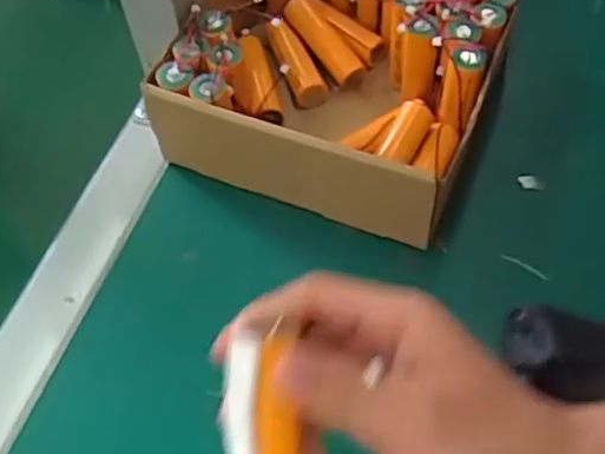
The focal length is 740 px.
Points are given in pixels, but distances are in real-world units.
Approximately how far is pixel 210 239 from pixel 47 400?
0.126 metres

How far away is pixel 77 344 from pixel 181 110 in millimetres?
146

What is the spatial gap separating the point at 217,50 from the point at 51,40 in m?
0.332

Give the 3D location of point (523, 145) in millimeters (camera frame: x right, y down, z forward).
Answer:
(143, -53, 477)

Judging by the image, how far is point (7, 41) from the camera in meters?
0.689

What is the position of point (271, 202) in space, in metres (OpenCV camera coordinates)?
(-0.019, -0.016, 0.459)

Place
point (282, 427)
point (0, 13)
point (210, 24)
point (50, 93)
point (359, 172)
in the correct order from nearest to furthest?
point (282, 427)
point (359, 172)
point (210, 24)
point (0, 13)
point (50, 93)

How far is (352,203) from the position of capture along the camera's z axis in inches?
16.79

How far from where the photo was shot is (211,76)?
1.378ft

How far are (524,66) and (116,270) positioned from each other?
308 millimetres

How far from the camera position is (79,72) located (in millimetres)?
730

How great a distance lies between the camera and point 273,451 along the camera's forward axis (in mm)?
258

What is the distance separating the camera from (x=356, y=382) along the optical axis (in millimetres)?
260

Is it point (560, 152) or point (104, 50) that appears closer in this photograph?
point (560, 152)

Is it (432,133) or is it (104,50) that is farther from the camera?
(104,50)

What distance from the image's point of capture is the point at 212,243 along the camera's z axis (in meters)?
0.436

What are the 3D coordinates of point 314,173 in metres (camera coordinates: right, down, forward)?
(0.007, -0.030, 0.415)

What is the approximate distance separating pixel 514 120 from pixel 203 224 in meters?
0.214

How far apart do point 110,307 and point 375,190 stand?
0.166m

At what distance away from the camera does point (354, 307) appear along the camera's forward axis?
0.913 feet

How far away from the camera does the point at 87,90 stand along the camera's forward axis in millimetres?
751

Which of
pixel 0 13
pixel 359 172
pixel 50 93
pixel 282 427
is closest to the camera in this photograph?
pixel 282 427
